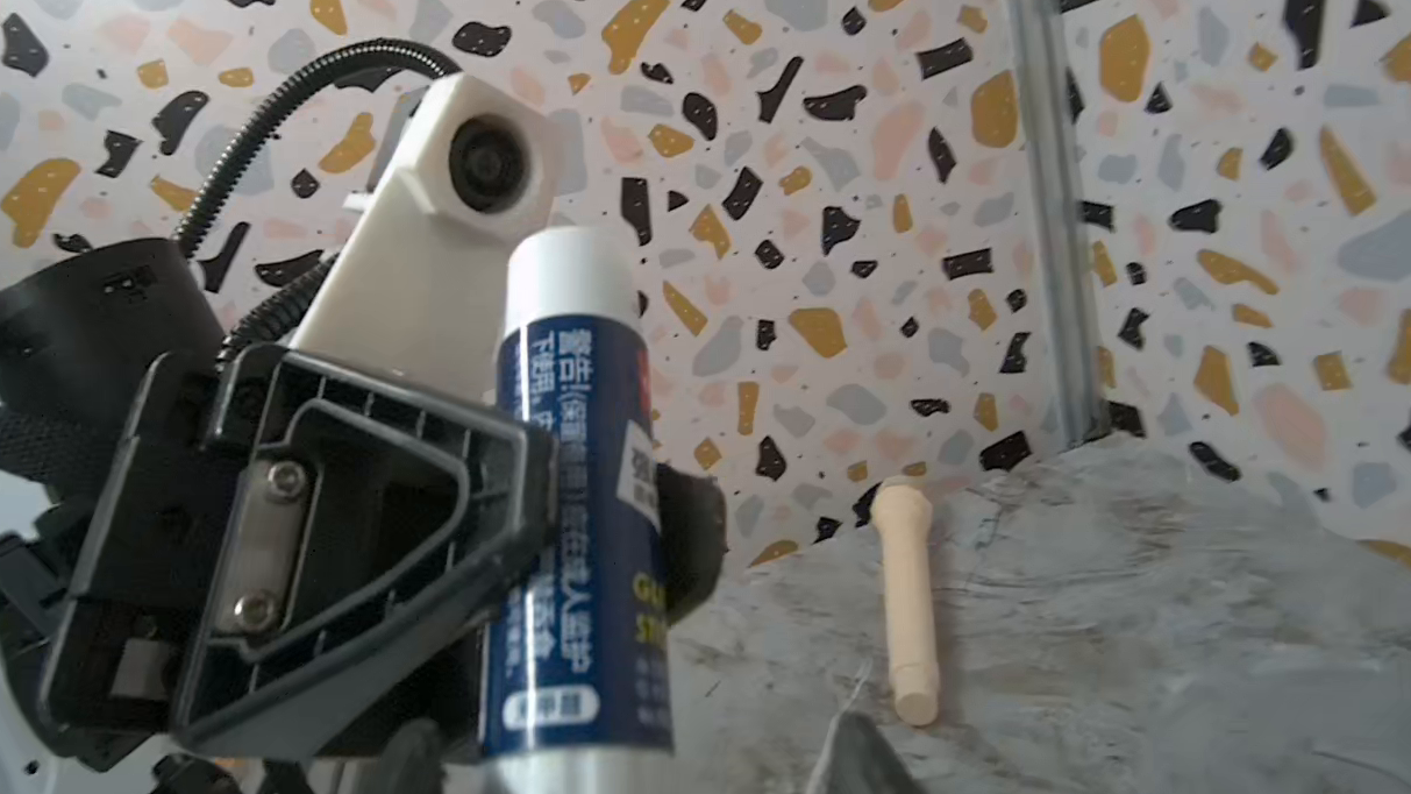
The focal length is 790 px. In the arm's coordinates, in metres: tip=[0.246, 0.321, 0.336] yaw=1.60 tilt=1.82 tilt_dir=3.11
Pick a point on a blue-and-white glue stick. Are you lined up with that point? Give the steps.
Blue-and-white glue stick: pixel (578, 746)
Where the gripper would land, going straight down: (626, 758)
Gap right in the image ≈ -0.004 m
Gap up in the image ≈ -0.002 m
Image right, in the arm's axes = (cos(yaw), sin(yaw)) = (cos(1.60), sin(1.60)) = (-0.029, 1.000)
Image up, in the arm's axes = (-sin(yaw), cos(yaw)) = (-1.000, -0.029)
Move = gap right × image right + gap up × image up = -0.004 × (-0.029, 1.000) + (-0.002) × (-1.000, -0.029) = (0.002, -0.004) m
Goal = tip + move = (0.246, 0.321) + (0.002, -0.004) = (0.248, 0.317) m
Length of the move = √(0.002² + (-0.004)²) = 0.004 m
Lined up (within 0.02 m)? 0.004 < 0.02, so yes
